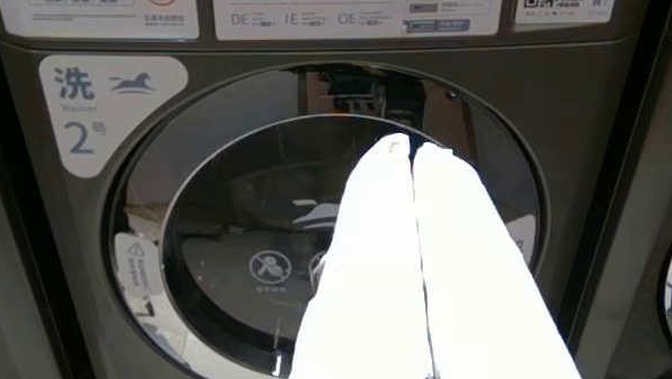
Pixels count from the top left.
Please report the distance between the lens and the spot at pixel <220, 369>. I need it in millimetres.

Somewhere near 1025 mm.

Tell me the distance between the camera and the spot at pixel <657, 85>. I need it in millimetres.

Looks like 832 mm.

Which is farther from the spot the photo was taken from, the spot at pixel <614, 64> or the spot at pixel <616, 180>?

Probably the spot at pixel <616, 180>.

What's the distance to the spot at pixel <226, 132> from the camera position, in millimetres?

Close to 810 mm.

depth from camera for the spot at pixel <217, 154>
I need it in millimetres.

It's about 828 mm away.

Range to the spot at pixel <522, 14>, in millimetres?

Depth: 749 mm.

